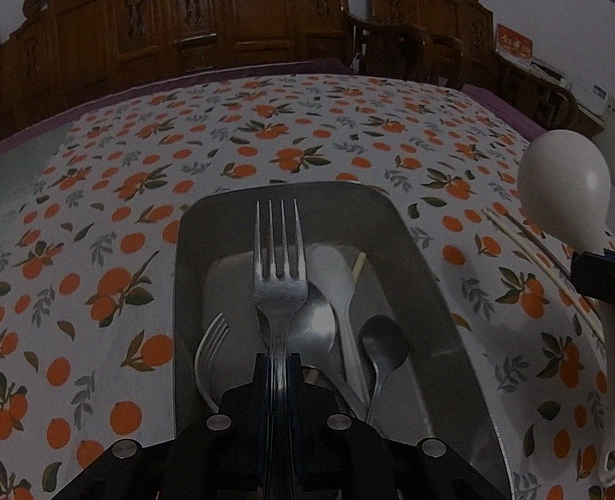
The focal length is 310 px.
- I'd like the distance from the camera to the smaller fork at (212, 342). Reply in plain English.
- It's 0.148 m away.
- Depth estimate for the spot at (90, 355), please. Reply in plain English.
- Its depth is about 0.149 m.
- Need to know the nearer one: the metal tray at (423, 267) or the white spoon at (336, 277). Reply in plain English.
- The metal tray sits closer.
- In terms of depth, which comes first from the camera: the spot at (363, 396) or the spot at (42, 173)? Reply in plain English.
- The spot at (363, 396) is the nearer one.
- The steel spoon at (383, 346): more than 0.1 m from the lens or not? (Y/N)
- Y
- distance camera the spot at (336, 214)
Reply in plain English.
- Approximately 0.201 m.
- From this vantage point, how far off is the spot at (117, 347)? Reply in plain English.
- 0.156 m.
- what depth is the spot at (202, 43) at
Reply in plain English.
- It's roughly 0.910 m from the lens.
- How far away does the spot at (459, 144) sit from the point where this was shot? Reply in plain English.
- Roughly 0.380 m.
